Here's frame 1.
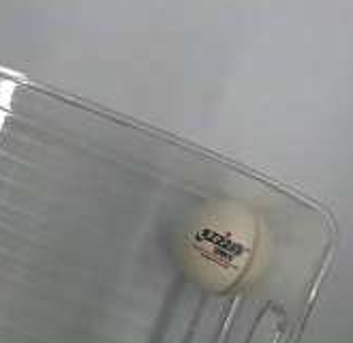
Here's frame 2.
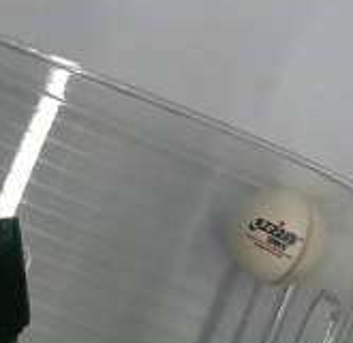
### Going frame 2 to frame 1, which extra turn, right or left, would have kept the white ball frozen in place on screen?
left

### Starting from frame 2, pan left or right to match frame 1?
right

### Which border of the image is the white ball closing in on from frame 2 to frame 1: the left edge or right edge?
left edge

